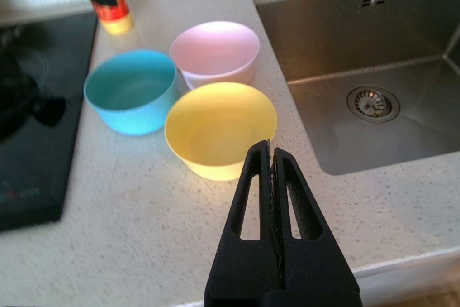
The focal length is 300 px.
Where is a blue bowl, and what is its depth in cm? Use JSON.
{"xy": [131, 87], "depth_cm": 40.3}
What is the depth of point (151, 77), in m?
0.400
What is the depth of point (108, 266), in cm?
28.6
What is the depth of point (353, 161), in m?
0.566
